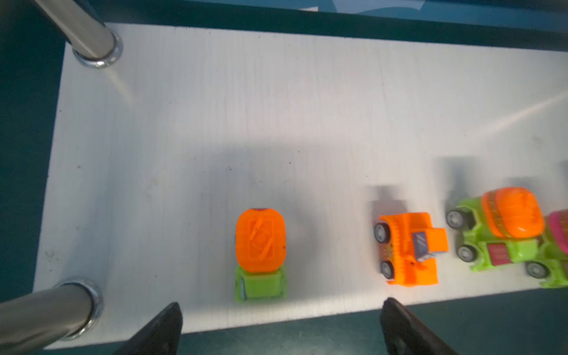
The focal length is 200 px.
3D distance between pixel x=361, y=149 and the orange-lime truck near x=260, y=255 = 105 mm
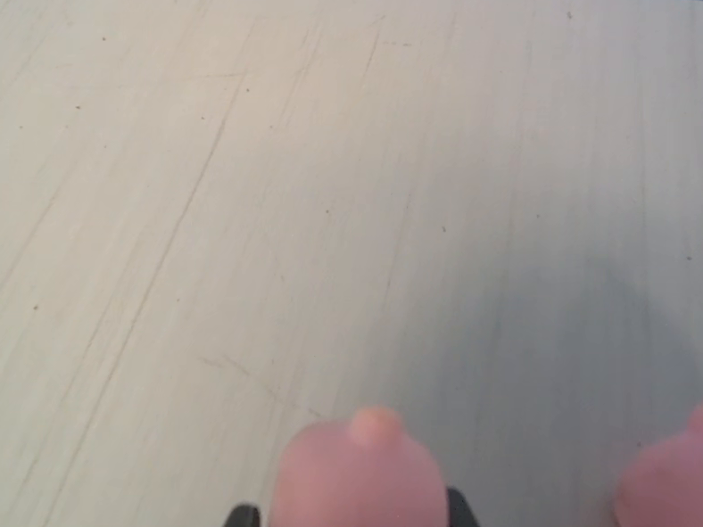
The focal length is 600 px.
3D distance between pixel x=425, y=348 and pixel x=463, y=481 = 26 mm
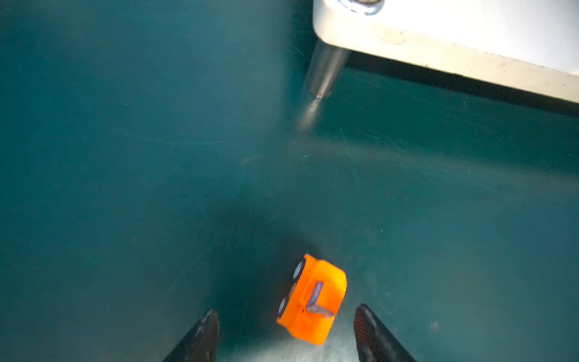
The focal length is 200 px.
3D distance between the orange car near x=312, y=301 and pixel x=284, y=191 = 69 mm
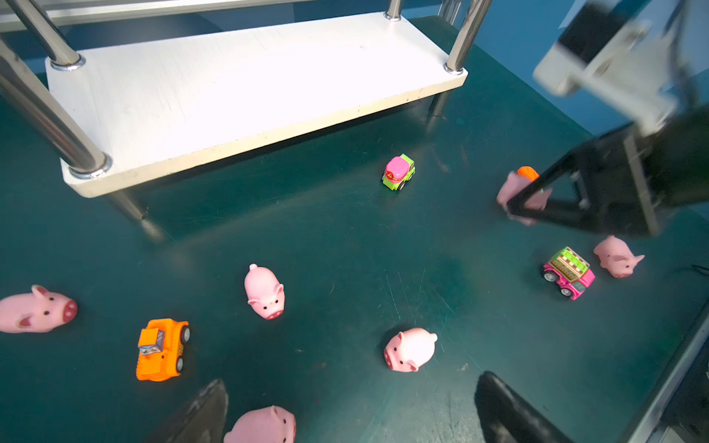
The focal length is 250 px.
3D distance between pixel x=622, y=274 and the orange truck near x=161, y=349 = 508 mm
